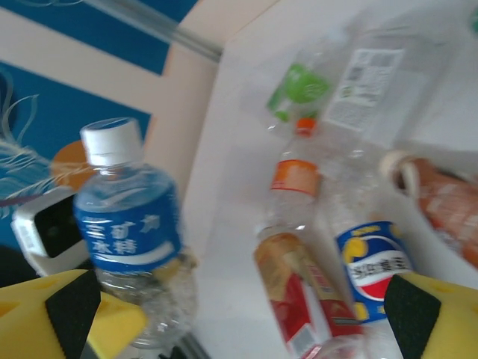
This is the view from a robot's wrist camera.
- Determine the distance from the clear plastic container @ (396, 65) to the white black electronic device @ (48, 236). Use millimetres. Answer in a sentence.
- The estimated distance from the white black electronic device @ (48, 236) to the clear plastic container @ (396, 65) is 333 mm.
